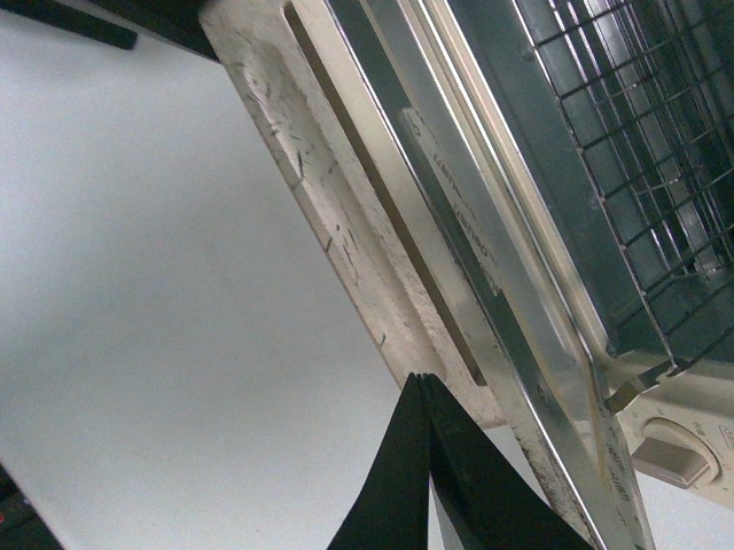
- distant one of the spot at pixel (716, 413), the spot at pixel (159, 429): spot at pixel (159, 429)
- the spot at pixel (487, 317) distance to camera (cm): 9.6
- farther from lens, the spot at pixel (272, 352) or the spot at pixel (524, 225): spot at pixel (272, 352)
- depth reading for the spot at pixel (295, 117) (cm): 9.6
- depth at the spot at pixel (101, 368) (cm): 23.6
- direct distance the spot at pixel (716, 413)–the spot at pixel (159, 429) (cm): 26.7
